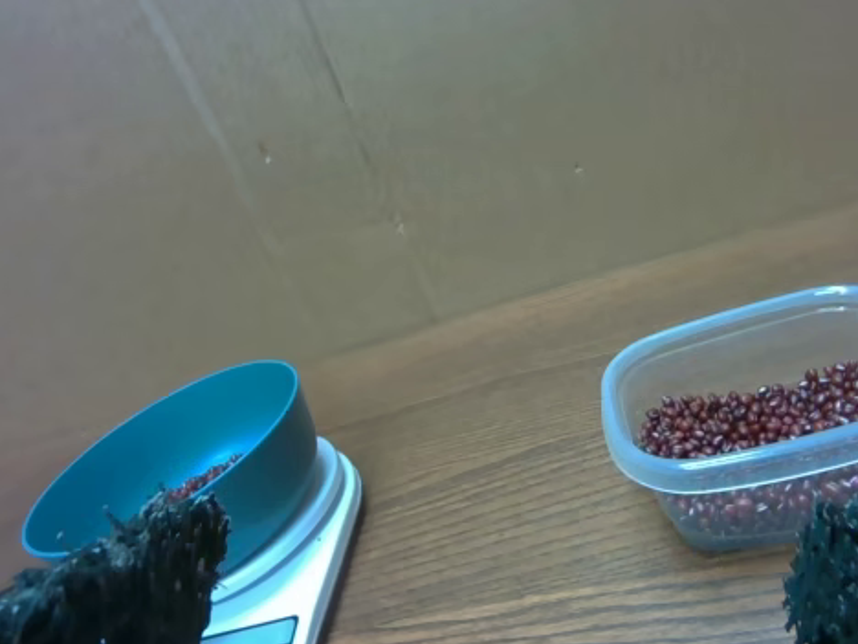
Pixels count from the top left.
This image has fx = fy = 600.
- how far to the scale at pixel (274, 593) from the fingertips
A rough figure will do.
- The gap is 0.30 m.
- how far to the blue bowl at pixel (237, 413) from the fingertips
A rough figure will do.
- The gap is 0.40 m.
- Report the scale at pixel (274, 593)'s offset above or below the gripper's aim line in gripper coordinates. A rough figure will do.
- The gripper should go 0.21 m down.
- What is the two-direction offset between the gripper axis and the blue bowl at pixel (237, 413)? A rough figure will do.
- It's 0.21 m left and 0.18 m down.
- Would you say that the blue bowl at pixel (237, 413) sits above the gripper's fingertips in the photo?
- Yes.
